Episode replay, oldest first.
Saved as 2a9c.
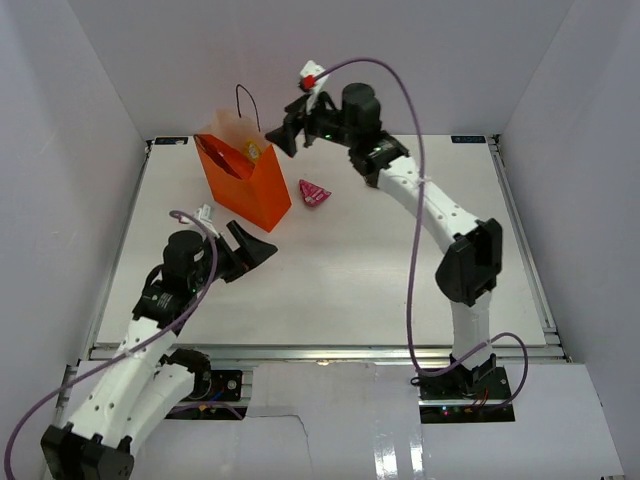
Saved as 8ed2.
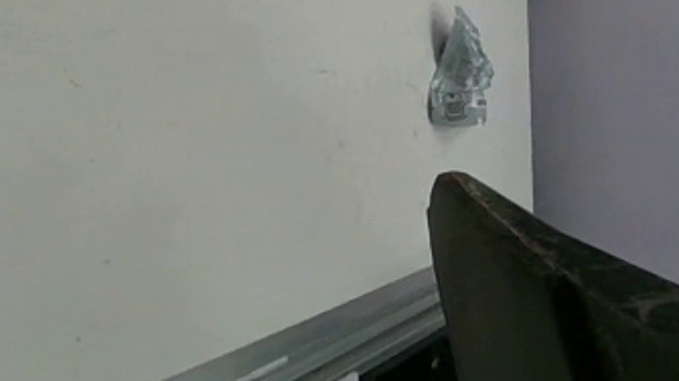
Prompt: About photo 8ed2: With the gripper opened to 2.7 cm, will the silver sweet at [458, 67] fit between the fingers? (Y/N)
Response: N.

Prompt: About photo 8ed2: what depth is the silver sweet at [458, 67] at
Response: I'd say 62.7 cm.

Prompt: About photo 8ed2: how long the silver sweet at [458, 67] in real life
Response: About 8.3 cm, I think.

